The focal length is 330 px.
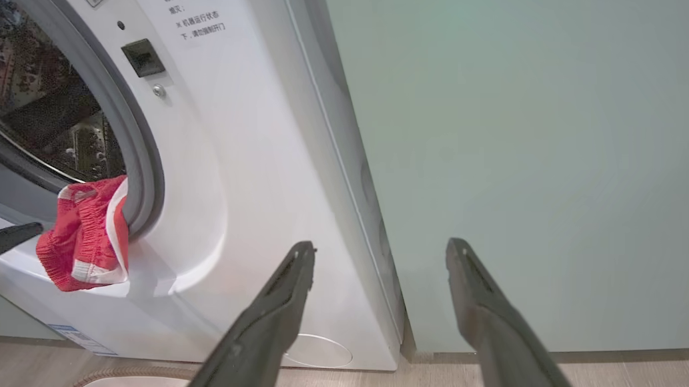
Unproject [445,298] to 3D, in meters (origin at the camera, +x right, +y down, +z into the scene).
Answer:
(0.107, 0.113, 0.335)

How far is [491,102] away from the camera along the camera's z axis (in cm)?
19.7

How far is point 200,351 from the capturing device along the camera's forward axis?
533 mm

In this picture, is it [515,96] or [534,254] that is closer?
[515,96]

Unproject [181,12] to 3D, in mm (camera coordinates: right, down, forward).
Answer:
(-92, -103, 192)

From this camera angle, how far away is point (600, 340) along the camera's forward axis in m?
0.34

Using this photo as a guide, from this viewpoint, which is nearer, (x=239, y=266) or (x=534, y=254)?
(x=534, y=254)

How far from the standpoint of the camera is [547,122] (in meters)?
0.20

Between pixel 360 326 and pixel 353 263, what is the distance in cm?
12.5

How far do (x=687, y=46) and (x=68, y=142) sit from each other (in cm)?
71.7

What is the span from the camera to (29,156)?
0.45 meters

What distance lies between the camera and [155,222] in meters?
0.36

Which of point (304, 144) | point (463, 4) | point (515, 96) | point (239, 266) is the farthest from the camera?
point (239, 266)

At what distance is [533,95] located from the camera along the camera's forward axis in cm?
18.9

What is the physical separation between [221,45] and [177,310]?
1.238 feet

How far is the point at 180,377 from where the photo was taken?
42.6cm

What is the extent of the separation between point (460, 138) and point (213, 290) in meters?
0.33

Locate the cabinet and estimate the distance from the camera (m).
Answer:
[551, 124], 0.198 m
